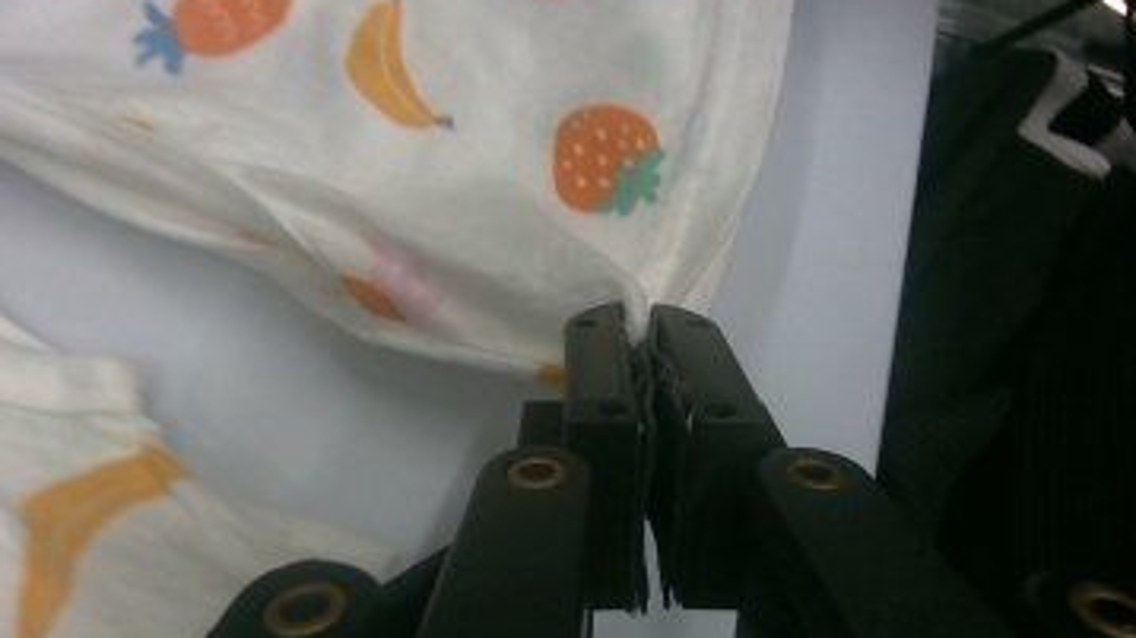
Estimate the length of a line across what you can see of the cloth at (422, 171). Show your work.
Actual span ≈ 14.8 cm
Opposite edges: (26, 171), (753, 171)
Apparent span = 753 - 26 = 727 px
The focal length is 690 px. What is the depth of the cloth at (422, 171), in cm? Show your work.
Distance from the camera = focal length * actual span / apparent span = 690 * 14.8 / 727 = 14.0 cm
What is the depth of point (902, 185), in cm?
16.3
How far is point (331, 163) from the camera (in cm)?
13.6
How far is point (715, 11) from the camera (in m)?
0.143
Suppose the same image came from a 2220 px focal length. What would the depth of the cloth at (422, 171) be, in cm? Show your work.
Distance from the camera = focal length * actual span / apparent span = 2220 * 14.8 / 727 = 45.2 cm
